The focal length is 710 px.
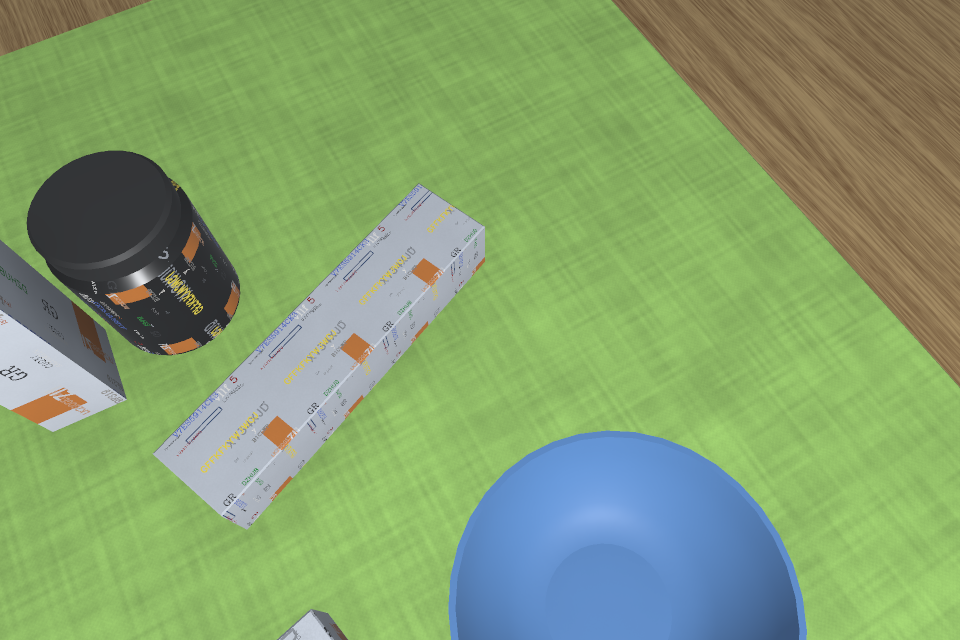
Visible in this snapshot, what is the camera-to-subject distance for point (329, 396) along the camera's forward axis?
1.142 feet

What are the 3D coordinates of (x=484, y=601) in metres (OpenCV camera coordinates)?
(0.002, 0.127, 0.322)

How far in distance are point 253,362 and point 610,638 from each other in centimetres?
21.7

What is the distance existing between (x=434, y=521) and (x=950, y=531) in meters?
0.26

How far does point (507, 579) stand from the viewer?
336 millimetres

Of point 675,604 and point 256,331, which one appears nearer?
point 675,604

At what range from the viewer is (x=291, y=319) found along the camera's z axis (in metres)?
0.37

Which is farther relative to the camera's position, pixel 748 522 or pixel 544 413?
pixel 544 413

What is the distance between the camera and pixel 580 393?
390 mm

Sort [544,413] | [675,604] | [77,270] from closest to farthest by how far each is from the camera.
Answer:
[77,270] < [675,604] < [544,413]

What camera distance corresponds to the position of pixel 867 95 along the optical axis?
147.4cm

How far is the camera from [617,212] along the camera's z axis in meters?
0.44

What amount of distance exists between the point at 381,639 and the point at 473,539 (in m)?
0.07

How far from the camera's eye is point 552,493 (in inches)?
13.58

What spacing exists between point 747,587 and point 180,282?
11.87 inches

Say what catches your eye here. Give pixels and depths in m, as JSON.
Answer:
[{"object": "box", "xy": [324, 357], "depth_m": 0.356}]

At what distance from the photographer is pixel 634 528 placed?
1.160 ft

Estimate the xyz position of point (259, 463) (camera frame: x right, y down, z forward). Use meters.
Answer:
(-0.103, 0.067, 0.334)
